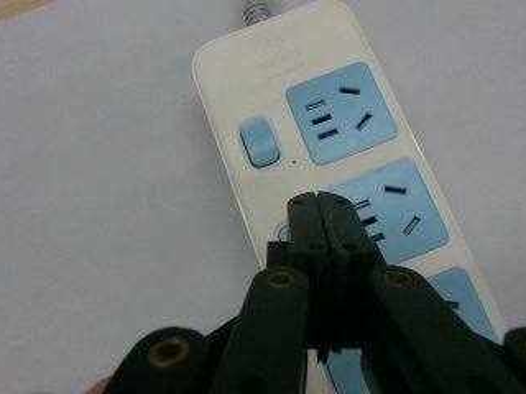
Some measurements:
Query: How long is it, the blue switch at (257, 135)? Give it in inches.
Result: 0.8 inches
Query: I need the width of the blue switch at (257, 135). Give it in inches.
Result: 0.4 inches
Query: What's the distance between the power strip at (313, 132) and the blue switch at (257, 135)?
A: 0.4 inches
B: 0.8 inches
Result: B
